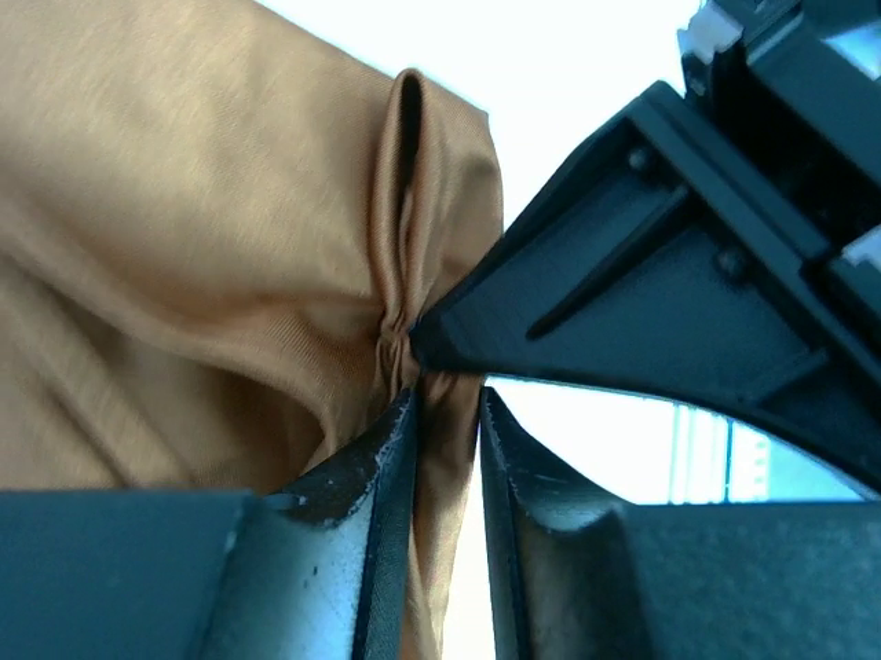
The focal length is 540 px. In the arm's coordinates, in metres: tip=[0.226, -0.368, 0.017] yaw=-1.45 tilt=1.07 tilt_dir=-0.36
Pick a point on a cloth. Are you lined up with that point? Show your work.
Cloth: at (237, 206)
Going straight down, the gripper lands at: (435, 399)
Offset right in the picture ~ -0.048 m
Offset up in the picture ~ 0.051 m
Picture right, in the arm's axes = (cos(yaw), sin(yaw)) = (cos(-1.45), sin(-1.45)) = (0.121, -0.993)
Picture up, in the arm's axes = (-sin(yaw), cos(yaw)) = (0.993, 0.121)
Move = offset right * picture right + offset up * picture up = -0.048 * (0.121, -0.993) + 0.051 * (0.993, 0.121) = (0.045, 0.054) m
Target = tip + move = (0.226, -0.368) + (0.045, 0.054) = (0.271, -0.314) m
Length of the move = sqrt(0.045**2 + 0.054**2) = 0.070 m
Lined up (within 0.02 m)? 0.070 >= 0.02, so no
